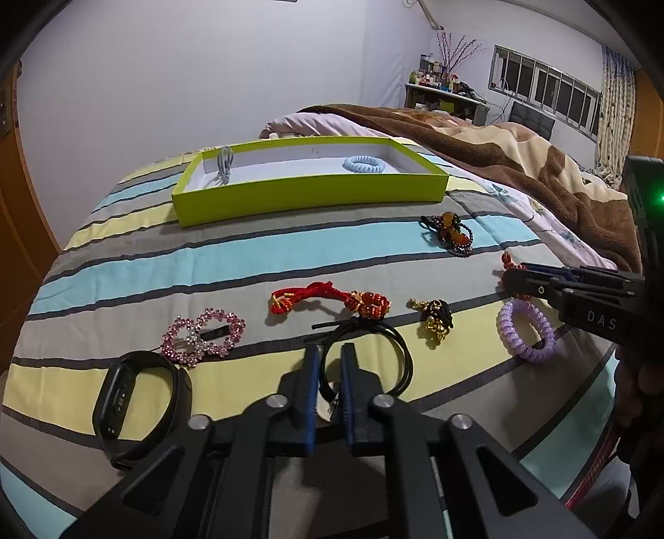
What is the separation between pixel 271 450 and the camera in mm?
63

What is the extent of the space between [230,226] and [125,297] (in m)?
0.108

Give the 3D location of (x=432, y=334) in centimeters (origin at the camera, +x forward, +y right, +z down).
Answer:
(14.0, 6.1, 2.9)

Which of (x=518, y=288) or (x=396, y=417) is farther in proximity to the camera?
(x=518, y=288)

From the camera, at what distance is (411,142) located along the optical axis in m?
0.439

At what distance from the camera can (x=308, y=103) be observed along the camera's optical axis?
4.252 feet

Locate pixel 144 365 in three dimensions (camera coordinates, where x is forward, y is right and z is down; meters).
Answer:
(0.109, -0.101, 0.044)

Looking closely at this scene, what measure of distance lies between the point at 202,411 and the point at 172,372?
2.4cm

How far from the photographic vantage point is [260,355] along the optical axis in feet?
0.415

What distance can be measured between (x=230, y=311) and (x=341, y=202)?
14.5 cm

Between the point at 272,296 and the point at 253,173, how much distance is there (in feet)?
0.692

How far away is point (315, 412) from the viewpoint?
3.01 inches

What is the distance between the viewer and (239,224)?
0.208 m

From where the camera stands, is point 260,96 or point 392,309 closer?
point 392,309

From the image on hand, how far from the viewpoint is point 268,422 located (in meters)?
0.067

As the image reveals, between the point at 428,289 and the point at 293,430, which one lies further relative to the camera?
the point at 428,289

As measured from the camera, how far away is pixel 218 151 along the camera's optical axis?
287 mm

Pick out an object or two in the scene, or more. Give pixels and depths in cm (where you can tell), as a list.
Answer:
- green tray (311, 195): 21.7 cm
- pink rhinestone clip (203, 336): 12.9 cm
- red cord bracelet (319, 290)
- black wristband (137, 398): 9.9 cm
- black cord bracelet (374, 357)
- blue coil tie (364, 164)
